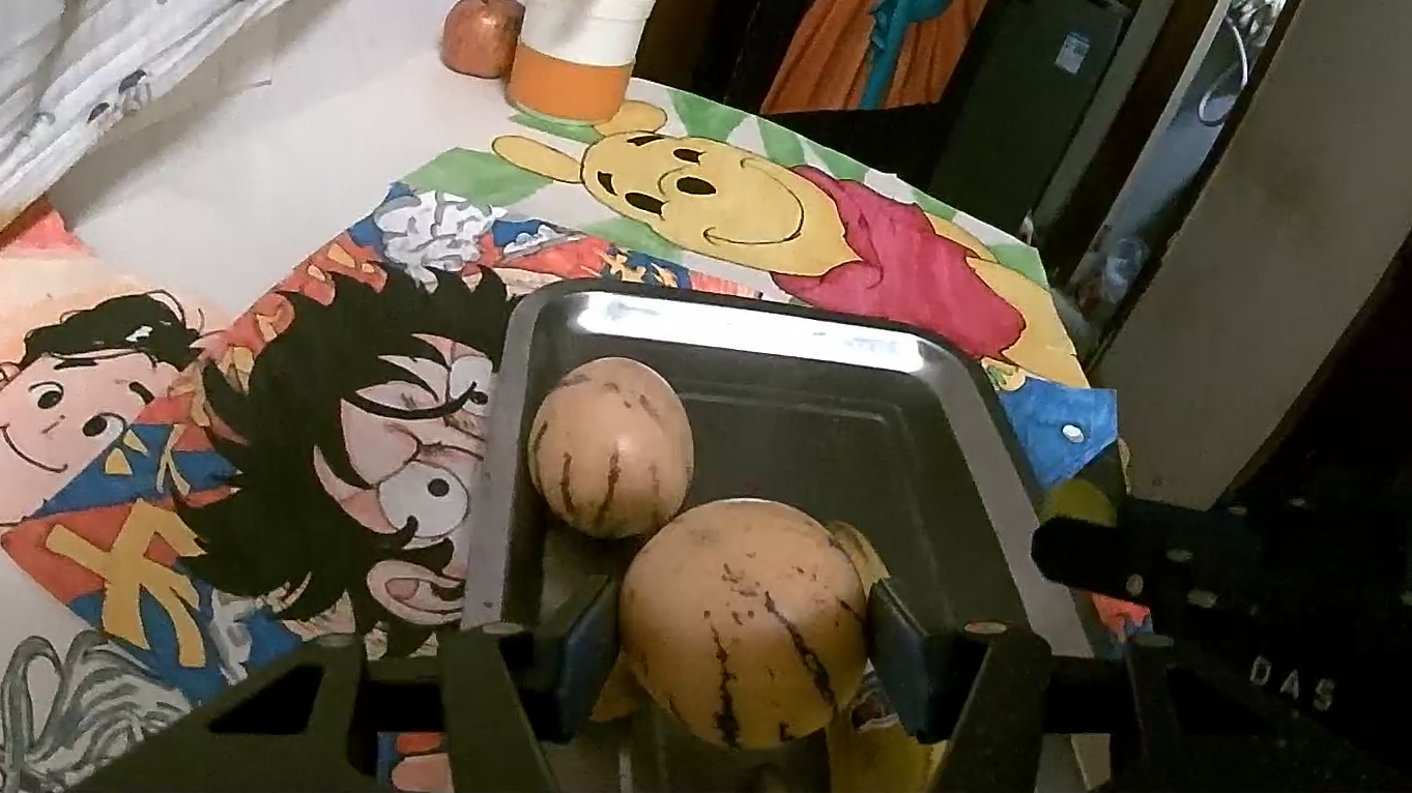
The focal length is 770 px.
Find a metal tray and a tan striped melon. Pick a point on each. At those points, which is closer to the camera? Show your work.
Metal tray: at (738, 323), depth ~ 32.4 cm
Tan striped melon: at (611, 445), depth ~ 21.1 cm
Comparison: 21.1 < 32.4
Closer to the camera: tan striped melon
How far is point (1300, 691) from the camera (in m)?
0.11
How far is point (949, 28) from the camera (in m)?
1.13
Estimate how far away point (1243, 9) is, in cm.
168.4
